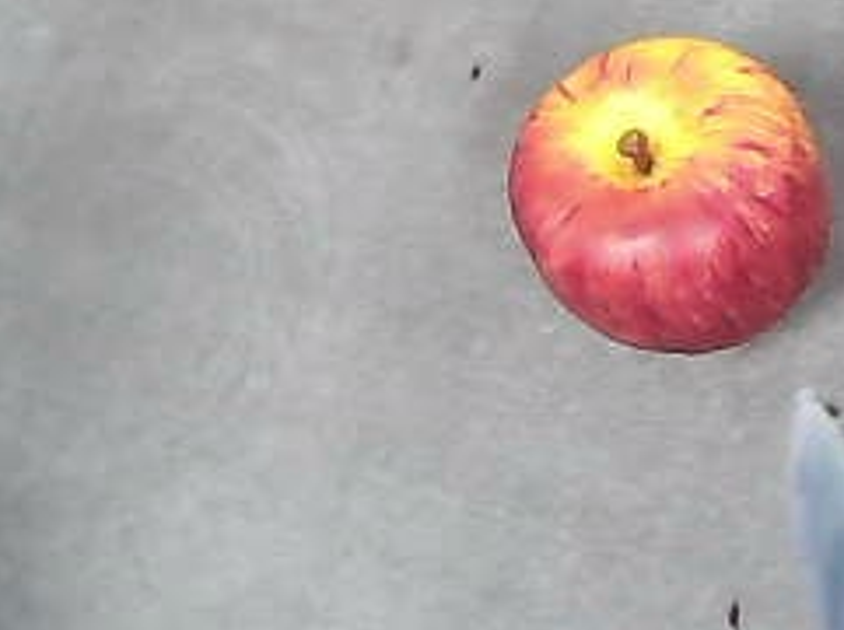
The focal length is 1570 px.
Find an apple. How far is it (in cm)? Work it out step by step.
Location: (667, 194)
Endpoints: (602, 53), (746, 341)
Apparent span = √((746 - 602)² + (341 - 53)²) = 322 px
Real span ≈ 7.5 cm
Depth = focal length · real span / apparent span = 1570 · 7.5 / 322 = 36.6 cm
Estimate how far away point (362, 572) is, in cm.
40.3
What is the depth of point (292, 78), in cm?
47.9
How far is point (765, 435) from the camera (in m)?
0.38
